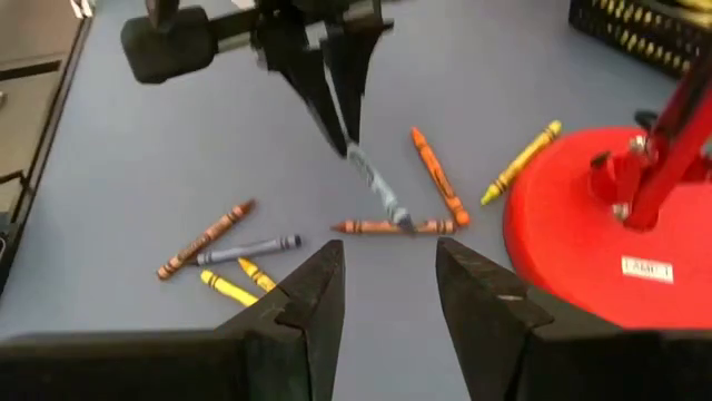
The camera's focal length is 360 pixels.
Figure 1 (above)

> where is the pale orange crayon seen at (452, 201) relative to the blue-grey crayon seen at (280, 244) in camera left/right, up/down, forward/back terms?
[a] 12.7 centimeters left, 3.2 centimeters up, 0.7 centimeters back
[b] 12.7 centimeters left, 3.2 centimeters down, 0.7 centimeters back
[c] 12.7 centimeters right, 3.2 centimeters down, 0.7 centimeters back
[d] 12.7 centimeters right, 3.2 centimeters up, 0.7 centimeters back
d
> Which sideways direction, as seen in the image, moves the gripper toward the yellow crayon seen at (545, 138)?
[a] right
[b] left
a
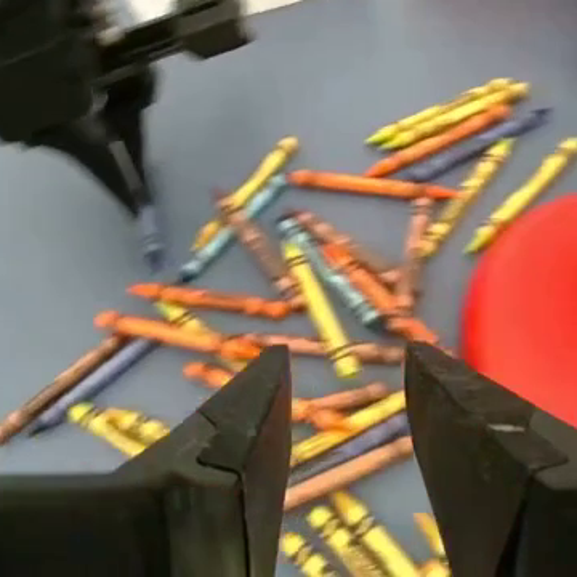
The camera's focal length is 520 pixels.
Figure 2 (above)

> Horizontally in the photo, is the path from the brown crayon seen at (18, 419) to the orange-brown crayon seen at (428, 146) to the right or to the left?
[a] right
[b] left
a
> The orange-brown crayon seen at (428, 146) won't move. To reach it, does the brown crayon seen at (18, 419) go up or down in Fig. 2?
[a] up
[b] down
a
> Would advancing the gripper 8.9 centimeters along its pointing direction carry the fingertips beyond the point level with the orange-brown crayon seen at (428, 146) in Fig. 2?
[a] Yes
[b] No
b
